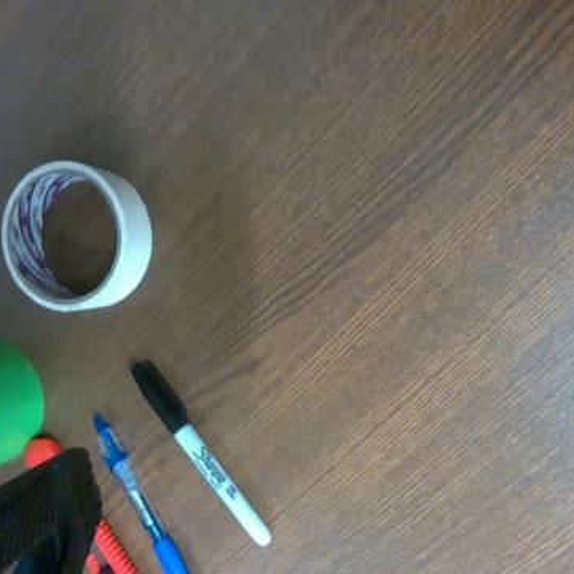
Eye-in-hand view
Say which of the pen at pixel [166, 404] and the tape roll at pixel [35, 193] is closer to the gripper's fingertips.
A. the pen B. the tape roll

A

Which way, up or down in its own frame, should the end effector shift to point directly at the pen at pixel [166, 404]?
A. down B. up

A

